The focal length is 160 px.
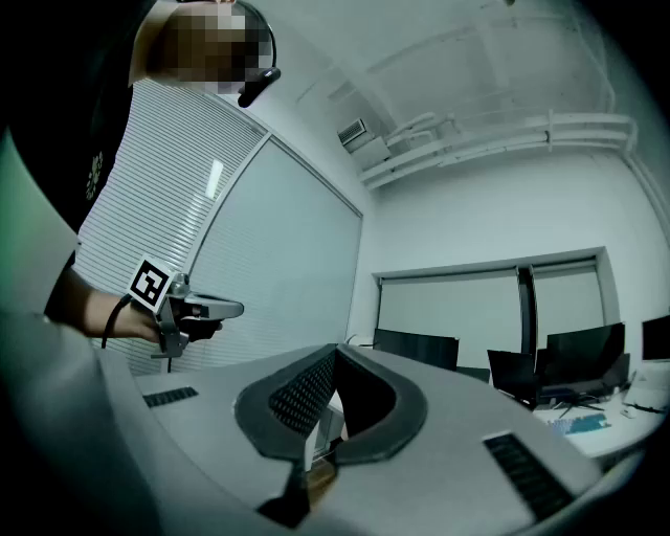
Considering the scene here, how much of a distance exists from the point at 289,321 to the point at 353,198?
1351 millimetres

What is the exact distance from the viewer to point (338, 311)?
1285 millimetres

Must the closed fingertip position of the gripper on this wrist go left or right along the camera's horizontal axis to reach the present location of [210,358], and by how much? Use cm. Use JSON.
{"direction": "left", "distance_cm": 62.0}

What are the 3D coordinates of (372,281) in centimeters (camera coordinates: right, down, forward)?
(38.5, 15.0, 167.8)

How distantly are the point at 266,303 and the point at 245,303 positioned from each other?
123 mm

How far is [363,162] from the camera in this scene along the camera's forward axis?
5.708 ft

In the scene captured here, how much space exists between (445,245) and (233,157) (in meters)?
1.75

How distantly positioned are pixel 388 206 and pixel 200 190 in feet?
6.20

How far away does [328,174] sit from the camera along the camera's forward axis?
1359 millimetres

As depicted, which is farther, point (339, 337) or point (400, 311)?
point (400, 311)

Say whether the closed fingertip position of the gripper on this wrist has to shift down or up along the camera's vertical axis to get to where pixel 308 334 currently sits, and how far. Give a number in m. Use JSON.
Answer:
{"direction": "down", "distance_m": 0.416}

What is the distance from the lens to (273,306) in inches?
35.23

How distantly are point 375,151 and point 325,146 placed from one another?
2.003ft

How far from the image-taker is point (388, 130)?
1725 millimetres

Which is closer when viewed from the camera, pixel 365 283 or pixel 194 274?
pixel 194 274

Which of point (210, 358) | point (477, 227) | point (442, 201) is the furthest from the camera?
point (442, 201)

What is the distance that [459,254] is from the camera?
3.714ft

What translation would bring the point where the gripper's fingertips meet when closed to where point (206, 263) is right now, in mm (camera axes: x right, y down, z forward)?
(-642, -73, 554)

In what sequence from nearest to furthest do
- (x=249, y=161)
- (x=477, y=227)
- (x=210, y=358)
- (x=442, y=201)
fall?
1. (x=210, y=358)
2. (x=249, y=161)
3. (x=477, y=227)
4. (x=442, y=201)

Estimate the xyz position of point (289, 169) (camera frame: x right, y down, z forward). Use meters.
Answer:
(-0.359, -0.750, 1.067)

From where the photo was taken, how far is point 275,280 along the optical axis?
36.46 inches

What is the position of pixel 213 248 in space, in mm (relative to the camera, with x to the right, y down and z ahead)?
(-632, -95, 686)

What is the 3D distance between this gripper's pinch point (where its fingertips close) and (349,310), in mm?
1325

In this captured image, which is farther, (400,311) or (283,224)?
(400,311)

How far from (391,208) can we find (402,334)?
145.9 centimetres

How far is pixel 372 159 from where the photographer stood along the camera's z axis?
167.8 centimetres

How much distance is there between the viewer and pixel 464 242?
1129 mm
